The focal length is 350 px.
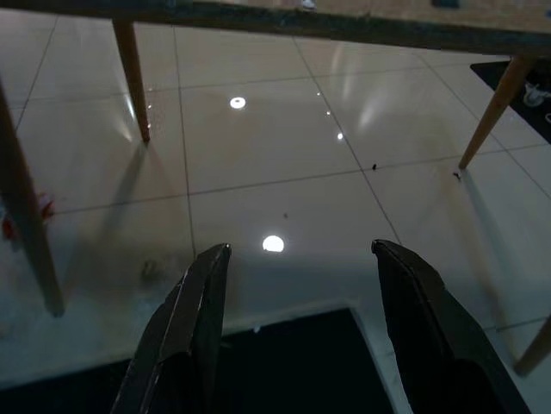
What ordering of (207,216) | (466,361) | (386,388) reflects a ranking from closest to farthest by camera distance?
1. (466,361)
2. (386,388)
3. (207,216)

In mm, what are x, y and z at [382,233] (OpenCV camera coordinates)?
(282, 82, 929)

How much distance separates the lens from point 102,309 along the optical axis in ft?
2.556

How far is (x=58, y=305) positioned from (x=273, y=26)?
764 mm

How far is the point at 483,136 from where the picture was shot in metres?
0.965

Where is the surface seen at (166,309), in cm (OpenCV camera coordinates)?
(-2.5, 2.4, 7.9)

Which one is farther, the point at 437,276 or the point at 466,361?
the point at 437,276

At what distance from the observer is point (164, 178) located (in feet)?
3.343

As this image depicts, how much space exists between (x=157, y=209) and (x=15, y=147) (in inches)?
19.43

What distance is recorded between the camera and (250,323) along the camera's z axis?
2.567ft

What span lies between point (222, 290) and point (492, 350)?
6.6 cm

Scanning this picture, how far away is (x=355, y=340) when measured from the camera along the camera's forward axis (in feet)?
2.538

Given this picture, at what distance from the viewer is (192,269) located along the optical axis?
0.093m

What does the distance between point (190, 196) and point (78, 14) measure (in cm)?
72.1

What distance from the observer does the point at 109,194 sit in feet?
3.184

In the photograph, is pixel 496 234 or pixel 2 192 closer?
pixel 2 192

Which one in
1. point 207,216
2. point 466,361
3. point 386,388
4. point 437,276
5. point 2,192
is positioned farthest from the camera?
point 207,216

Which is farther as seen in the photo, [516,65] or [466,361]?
[516,65]

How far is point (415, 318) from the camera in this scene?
0.080m

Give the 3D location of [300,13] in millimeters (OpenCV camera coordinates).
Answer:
(18, -144, 265)

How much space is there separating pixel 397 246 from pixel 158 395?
0.074 metres

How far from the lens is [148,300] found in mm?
792

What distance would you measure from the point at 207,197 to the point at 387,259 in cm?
91.3
